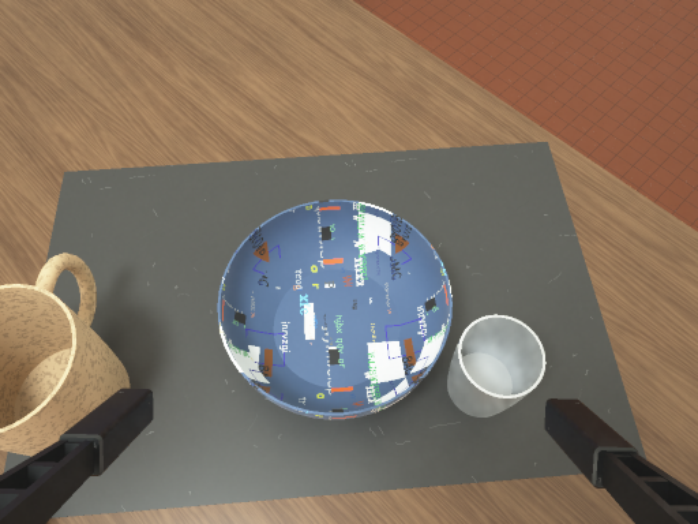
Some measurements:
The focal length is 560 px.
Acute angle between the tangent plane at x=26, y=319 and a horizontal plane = 88°
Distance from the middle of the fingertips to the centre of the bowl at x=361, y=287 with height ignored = 11 cm
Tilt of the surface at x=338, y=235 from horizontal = 54°
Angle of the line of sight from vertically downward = 28°
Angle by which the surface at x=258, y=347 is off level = 41°
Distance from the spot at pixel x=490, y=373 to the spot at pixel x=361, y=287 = 11 cm
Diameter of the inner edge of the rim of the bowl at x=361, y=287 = 14 cm
